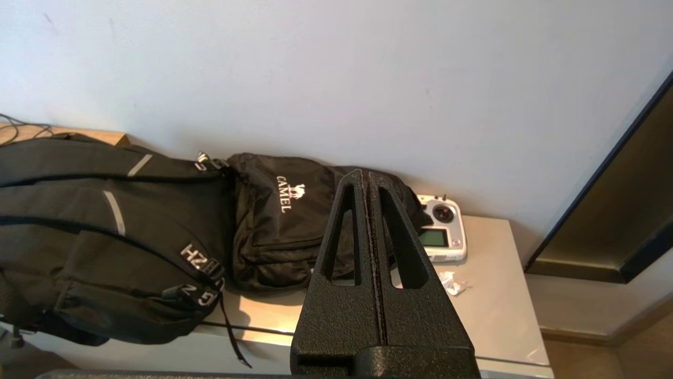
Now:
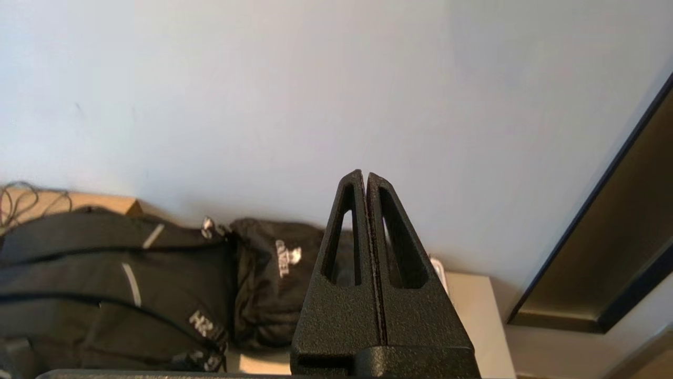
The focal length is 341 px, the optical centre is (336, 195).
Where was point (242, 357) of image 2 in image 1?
[241, 298]
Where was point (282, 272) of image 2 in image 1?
[283, 208]
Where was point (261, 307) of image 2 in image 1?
[261, 245]
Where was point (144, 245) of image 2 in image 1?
[129, 173]
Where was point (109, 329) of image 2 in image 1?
[90, 259]
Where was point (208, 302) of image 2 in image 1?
[202, 237]
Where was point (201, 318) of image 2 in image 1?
[193, 252]
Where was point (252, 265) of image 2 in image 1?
[252, 201]
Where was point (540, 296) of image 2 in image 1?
[560, 245]
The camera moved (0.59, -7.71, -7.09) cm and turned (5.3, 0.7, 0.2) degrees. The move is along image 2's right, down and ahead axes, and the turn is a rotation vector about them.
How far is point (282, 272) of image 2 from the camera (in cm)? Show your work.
Match in image 1: (283, 208)
Lens distortion: small
Without the rotation = (283, 208) rotated by (-5.3, -0.7, -0.2) degrees = (278, 240)
Disparity in y = 240 − 272 = -32 px
Pixels from centre = 240 − 195 = 45 px
Depth = (focal length × move down − pixels from centre × move ahead) ÷ disparity = (341 × (-7.71) − 45 × (-7.09)) ÷ (-32) = (-2629.11 − (-319.05)) ÷ (-32) = -2310.06 ÷ (-32) = 72.2 cm
